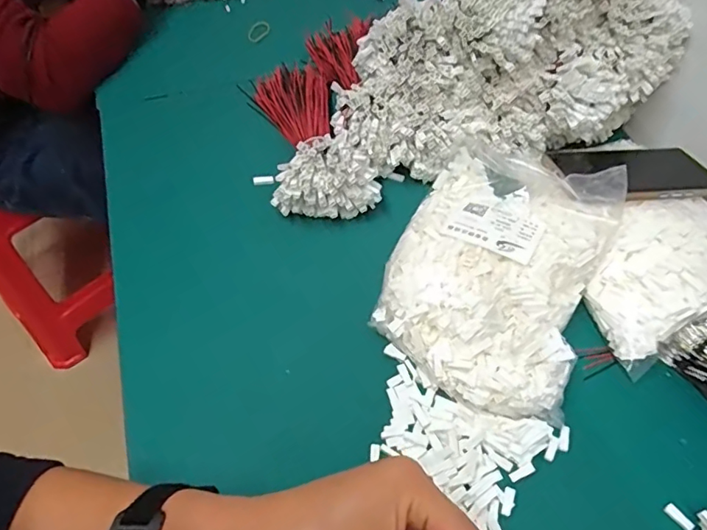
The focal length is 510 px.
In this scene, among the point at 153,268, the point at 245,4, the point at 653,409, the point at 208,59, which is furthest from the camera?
the point at 245,4

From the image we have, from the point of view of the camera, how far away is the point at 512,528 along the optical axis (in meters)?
0.371

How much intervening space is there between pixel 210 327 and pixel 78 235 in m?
1.097

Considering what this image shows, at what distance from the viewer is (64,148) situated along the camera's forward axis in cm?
83.3

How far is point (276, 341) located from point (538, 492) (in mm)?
269

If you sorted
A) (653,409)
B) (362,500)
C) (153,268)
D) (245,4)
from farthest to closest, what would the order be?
(245,4), (153,268), (653,409), (362,500)

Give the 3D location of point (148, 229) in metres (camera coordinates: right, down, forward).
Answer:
(-0.208, -0.036, 0.519)

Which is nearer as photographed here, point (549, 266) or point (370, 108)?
point (549, 266)

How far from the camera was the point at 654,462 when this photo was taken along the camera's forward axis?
40.2cm

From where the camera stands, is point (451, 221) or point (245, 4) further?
point (245, 4)

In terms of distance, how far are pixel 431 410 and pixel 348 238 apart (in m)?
0.199

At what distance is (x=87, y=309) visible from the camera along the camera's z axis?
1165 millimetres

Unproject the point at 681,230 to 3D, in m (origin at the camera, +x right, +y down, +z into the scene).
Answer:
(0.296, -0.031, 0.461)

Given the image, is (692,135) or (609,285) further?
(692,135)

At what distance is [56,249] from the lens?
1403 millimetres

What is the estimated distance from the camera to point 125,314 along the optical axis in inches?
18.95

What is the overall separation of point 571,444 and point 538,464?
35 mm

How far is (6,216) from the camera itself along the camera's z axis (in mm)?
945

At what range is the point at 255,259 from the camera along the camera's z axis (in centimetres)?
52.1

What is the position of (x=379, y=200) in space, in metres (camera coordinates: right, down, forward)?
(0.027, -0.066, 0.521)

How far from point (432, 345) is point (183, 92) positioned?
0.445 meters

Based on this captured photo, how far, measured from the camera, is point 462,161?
0.524 metres

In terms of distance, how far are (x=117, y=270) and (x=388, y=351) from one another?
0.275 metres
